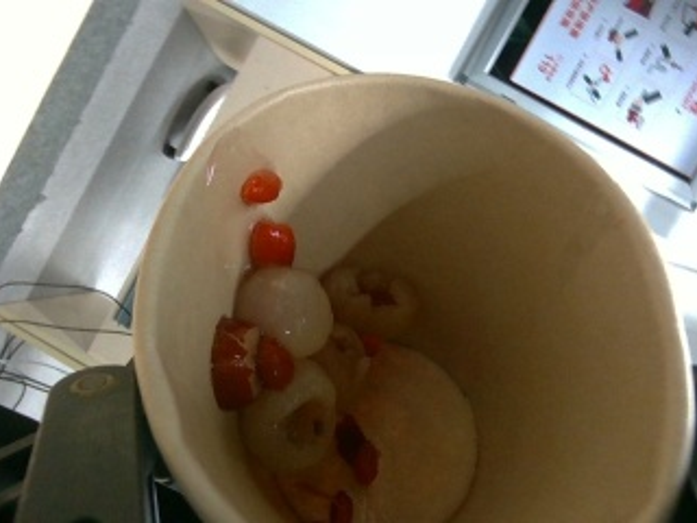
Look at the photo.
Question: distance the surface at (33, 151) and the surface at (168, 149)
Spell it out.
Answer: sixty-eight centimetres

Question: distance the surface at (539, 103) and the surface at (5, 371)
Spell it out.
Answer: one hundred ninety-three centimetres

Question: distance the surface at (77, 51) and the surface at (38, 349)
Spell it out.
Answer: ninety-two centimetres

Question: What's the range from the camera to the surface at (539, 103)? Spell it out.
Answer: one hundred thirty-seven centimetres

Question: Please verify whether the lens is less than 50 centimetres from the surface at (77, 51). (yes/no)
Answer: no

